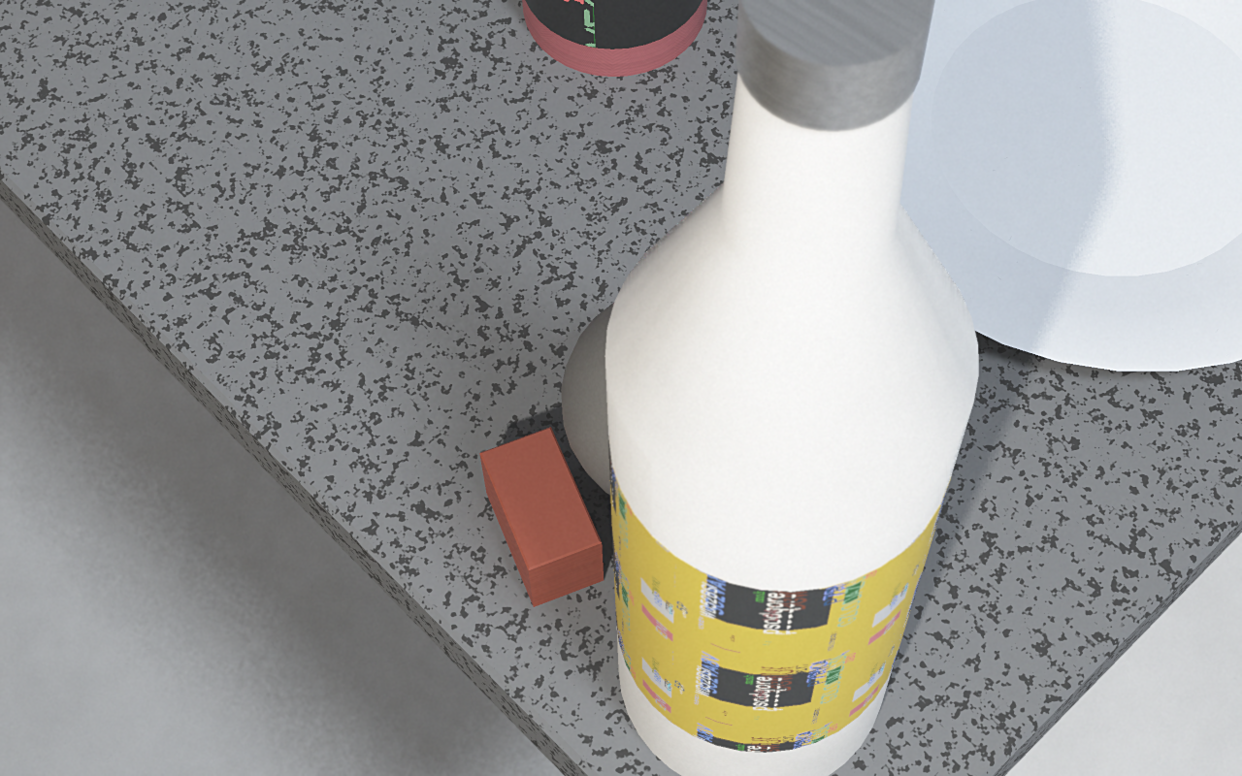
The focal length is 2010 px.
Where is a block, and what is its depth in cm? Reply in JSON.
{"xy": [542, 516], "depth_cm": 56.6}
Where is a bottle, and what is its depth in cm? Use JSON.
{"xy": [785, 408], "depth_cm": 37.5}
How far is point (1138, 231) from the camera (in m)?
0.64
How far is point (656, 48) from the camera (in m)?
0.66
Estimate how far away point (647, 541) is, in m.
0.44
